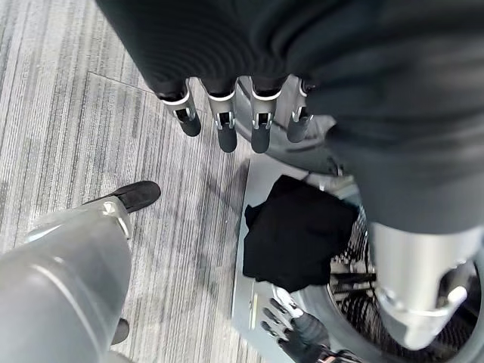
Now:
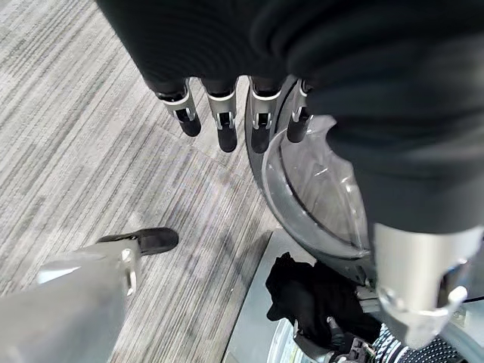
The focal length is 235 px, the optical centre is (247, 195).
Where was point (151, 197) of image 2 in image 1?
[116, 154]
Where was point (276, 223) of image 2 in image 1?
[252, 150]
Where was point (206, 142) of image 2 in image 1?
hidden
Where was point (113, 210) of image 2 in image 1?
[82, 177]
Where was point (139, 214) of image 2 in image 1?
[110, 174]
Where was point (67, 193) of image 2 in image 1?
[27, 172]
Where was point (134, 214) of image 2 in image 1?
[106, 175]
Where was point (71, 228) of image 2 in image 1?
[48, 205]
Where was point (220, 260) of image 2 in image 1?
[207, 198]
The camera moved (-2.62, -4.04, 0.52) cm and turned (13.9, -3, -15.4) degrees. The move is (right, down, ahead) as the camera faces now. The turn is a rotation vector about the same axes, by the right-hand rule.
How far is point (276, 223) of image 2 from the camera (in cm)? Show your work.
In image 1: (252, 150)
Lens distortion: small
Corrected for the turn = (252, 150) rotated by (-13.9, 3, 15.4) degrees = (268, 211)
Parallax in y = 211 - 223 = -12 px
Pixels from centre = 211 - 195 = 16 px
Depth = (focal length · move down - pixels from centre · move ahead) / parallax = (235 · (-4.04) - 16 · 0.52) / (-12) = (-949.4 - 8.32) / (-12) = -957.72 / (-12) = 79.8 cm
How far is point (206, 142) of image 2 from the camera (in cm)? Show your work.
In image 1: hidden, so can't triangulate
Estimated depth ≈ 71.6 cm
